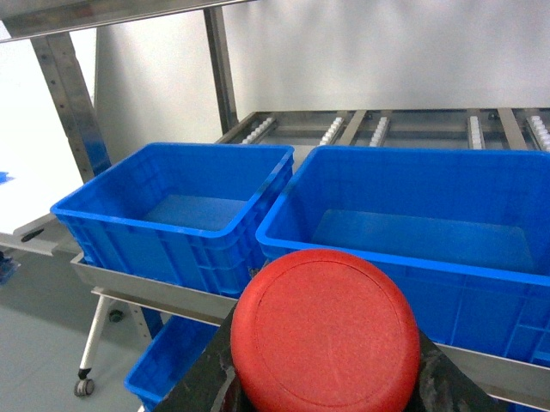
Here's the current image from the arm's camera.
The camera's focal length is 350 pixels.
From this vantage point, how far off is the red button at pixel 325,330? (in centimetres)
I'd estimate 6.7 cm.
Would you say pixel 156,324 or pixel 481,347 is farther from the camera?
Pixel 156,324 is further away.
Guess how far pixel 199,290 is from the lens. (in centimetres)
About 63.5 cm from the camera.
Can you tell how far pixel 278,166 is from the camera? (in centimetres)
Pixel 278,166 sits about 67.5 cm away.
